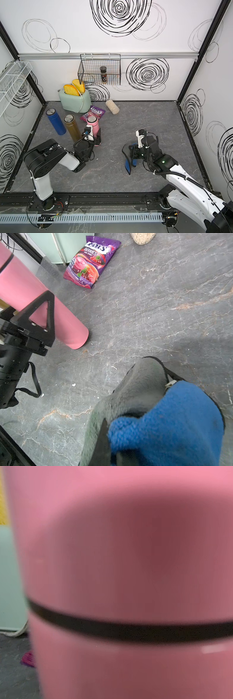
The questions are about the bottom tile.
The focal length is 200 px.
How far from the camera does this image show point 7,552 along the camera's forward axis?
1.033 feet

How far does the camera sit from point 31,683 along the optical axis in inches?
11.20

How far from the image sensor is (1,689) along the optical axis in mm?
283

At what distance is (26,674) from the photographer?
0.299m

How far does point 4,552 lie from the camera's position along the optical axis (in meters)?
0.316

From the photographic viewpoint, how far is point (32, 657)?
0.928 feet

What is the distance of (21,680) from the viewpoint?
292mm

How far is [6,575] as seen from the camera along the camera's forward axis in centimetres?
32.5

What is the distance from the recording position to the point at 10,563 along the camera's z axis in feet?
1.043
